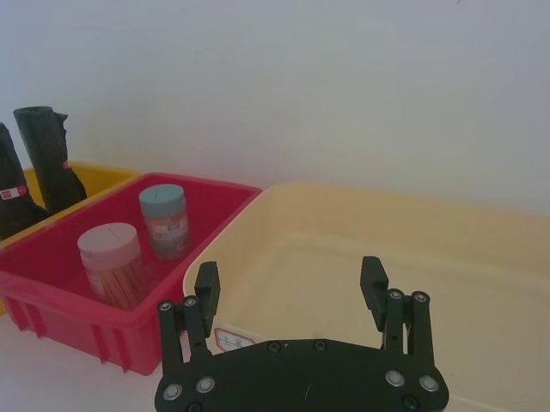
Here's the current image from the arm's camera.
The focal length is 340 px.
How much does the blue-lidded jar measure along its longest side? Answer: 8.9cm
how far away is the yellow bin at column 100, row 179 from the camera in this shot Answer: 48.8cm
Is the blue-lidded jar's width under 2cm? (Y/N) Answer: N
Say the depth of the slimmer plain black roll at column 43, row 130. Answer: 39.1cm
